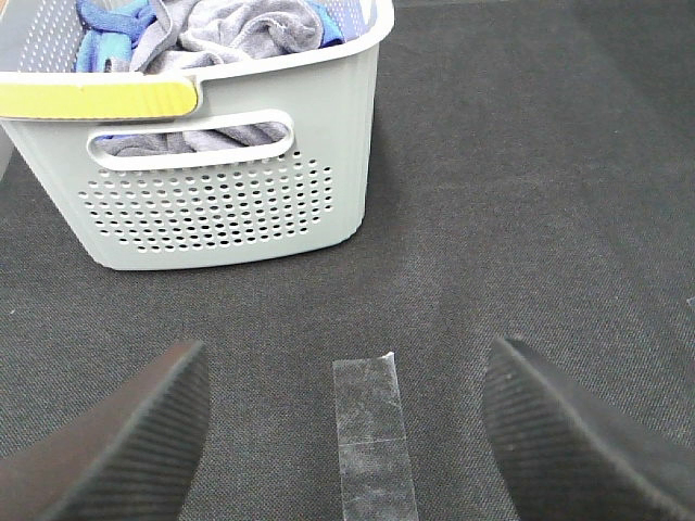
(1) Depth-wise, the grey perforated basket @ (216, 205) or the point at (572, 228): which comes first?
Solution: the grey perforated basket @ (216, 205)
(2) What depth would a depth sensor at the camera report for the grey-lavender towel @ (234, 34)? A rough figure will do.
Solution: 51 cm
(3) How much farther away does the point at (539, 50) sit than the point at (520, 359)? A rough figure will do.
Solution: 53 cm
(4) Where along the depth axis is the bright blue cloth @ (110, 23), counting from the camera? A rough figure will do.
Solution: 50 cm
